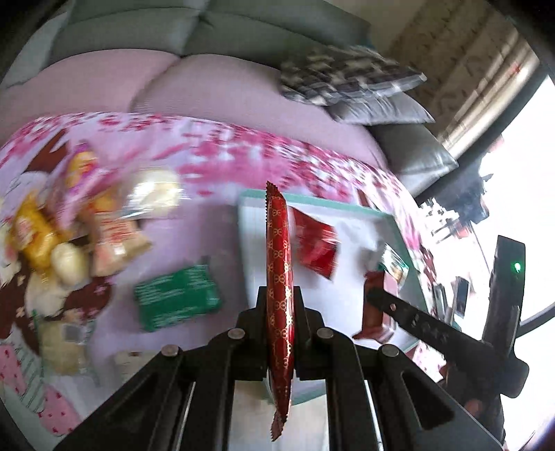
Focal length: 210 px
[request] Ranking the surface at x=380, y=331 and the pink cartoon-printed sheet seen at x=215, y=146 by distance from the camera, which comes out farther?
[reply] the pink cartoon-printed sheet seen at x=215, y=146
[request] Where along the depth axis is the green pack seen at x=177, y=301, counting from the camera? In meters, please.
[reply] 0.158m
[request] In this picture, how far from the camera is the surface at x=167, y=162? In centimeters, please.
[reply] 24.9cm
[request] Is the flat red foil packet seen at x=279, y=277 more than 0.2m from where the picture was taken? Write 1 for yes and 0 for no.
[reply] 0
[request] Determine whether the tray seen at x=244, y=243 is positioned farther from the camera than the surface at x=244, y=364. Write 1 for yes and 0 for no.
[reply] 1
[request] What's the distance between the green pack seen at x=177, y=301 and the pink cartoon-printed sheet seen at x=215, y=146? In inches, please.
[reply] 9.6in
